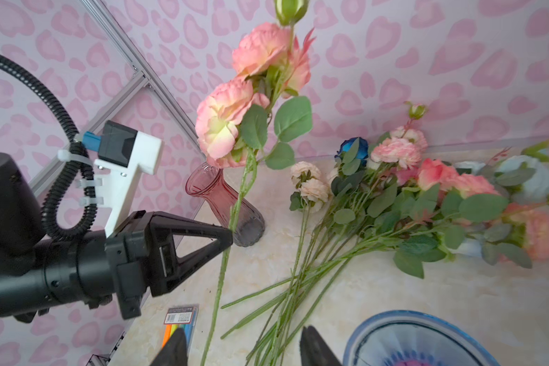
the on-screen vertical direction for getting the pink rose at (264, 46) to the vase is down
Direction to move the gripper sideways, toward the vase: left.
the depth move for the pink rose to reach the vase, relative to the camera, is farther
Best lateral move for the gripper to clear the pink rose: left.
